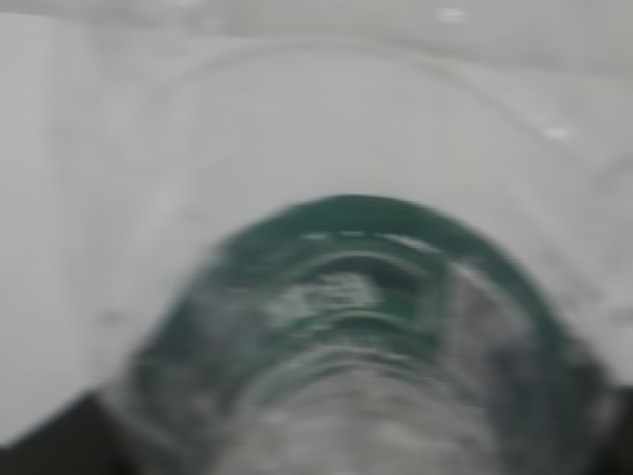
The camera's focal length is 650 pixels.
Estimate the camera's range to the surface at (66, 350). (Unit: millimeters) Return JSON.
{"estimate_mm": 202}
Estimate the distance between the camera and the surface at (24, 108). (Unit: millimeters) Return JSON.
{"estimate_mm": 299}
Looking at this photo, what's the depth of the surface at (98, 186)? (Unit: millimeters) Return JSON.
{"estimate_mm": 260}
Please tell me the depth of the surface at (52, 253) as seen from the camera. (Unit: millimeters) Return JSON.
{"estimate_mm": 232}
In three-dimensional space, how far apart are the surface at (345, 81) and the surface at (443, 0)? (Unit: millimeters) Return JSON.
{"estimate_mm": 81}
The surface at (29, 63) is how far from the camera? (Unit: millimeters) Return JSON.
{"estimate_mm": 330}
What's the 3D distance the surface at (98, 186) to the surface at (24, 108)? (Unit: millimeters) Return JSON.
{"estimate_mm": 71}
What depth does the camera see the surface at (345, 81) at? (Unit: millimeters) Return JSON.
{"estimate_mm": 330}
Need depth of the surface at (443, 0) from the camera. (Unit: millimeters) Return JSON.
{"estimate_mm": 354}
